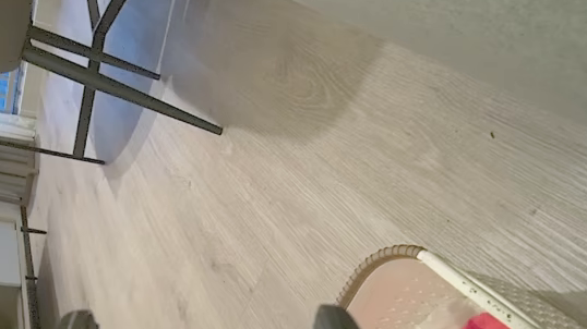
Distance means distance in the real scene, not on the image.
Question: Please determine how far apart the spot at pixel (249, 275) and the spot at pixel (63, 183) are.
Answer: 1931 millimetres

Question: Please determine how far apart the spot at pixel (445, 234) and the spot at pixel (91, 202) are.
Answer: 1696 millimetres

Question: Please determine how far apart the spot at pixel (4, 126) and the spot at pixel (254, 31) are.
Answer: 2941 millimetres

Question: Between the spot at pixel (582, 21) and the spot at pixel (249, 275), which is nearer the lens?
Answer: the spot at pixel (582, 21)

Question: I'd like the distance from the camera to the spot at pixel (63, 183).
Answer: 2540 millimetres

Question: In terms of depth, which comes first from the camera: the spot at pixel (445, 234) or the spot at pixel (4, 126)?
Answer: the spot at pixel (445, 234)

